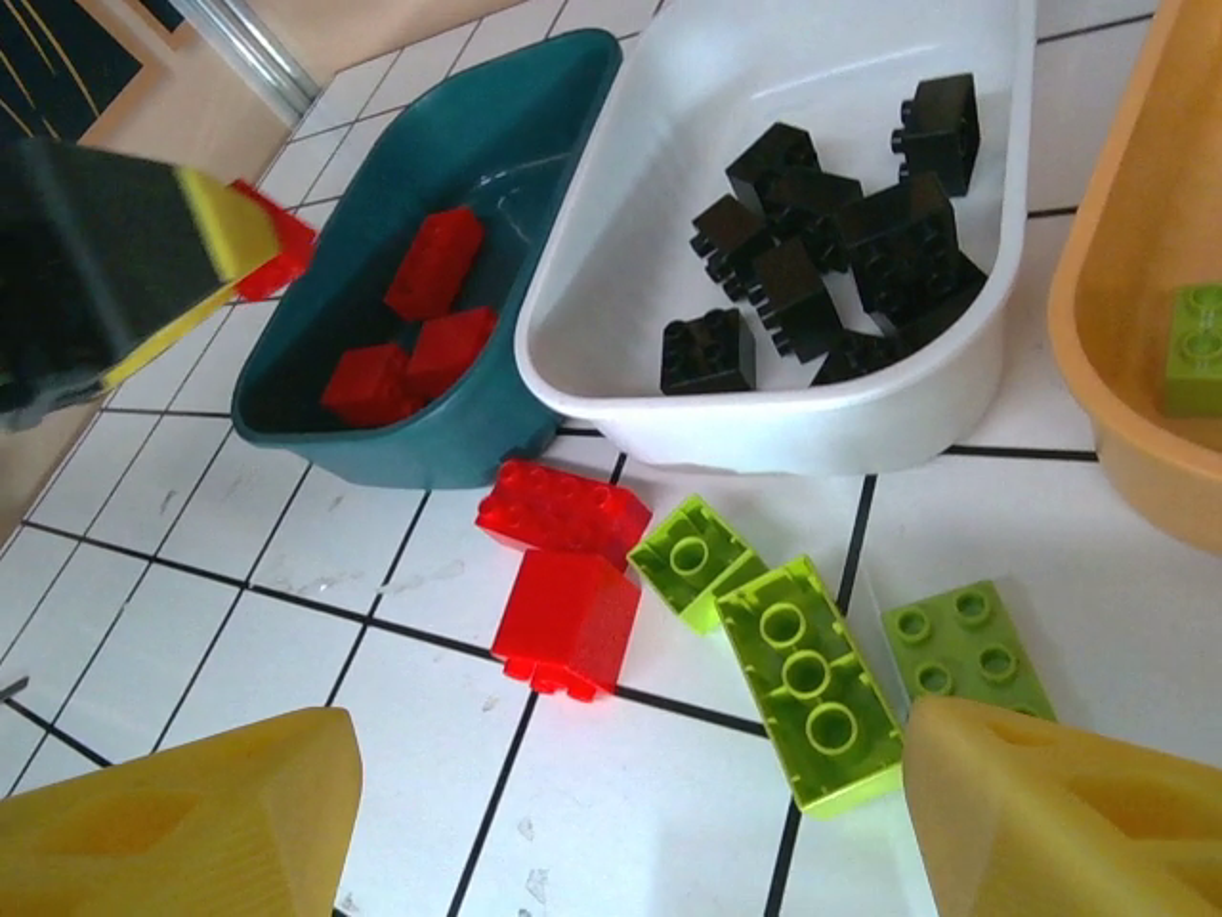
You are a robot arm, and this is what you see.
Measured side to side, is the glossy lime-green brick seen at 833,730 larger than 0.5 inches?
Yes.
Which sits closer to the camera, the white tray seen at 718,67 or the glossy lime-green brick seen at 833,730, in this frame?
The glossy lime-green brick.
